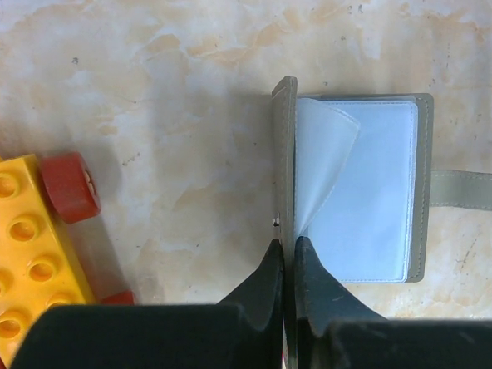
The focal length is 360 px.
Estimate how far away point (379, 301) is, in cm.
24.1
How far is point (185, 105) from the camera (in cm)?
16.6
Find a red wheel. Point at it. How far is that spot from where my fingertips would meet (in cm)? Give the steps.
Where the fingertips would meet: at (292, 246), depth ≈ 14.9 cm
Red wheel: at (67, 179), depth ≈ 13.0 cm
Forward = object depth − fingertip depth = 13.0 − 14.9 = -1.9 cm
Right of the fingertips ≈ -8.2 cm
Down from the fingertips ≈ -2.7 cm
Total distance = √(forward² + right² + down²) = √((-1.9)² + (-8.2)² + (-2.7)²) = 8.8 cm
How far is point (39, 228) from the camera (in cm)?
12.6
